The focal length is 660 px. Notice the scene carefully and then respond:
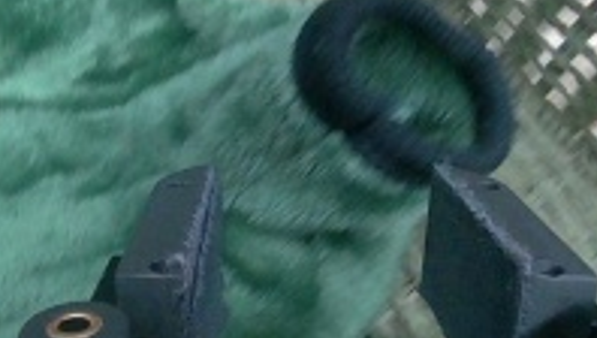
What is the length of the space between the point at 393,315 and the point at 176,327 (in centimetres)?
13.5

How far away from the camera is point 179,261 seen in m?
0.076

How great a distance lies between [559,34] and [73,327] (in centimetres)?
16.7

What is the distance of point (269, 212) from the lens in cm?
15.7

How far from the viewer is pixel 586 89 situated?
0.642 ft

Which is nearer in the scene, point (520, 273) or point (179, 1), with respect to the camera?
point (520, 273)

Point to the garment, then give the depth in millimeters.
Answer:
(82, 119), 192 millimeters

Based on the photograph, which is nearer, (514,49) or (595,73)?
(595,73)

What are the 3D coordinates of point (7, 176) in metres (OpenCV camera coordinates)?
(-0.084, 0.002, 0.184)

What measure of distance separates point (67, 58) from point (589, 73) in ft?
0.512

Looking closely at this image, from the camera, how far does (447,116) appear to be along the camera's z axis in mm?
145

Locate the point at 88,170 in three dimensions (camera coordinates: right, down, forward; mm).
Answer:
(-60, 0, 183)

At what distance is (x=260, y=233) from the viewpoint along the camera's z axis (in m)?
0.158

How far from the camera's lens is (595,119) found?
201mm

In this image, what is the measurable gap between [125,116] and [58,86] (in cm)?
2.5

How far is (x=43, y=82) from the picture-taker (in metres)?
0.198

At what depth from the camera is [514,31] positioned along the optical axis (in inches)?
8.22

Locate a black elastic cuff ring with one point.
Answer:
(402, 86)

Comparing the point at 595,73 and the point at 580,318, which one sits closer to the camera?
the point at 580,318
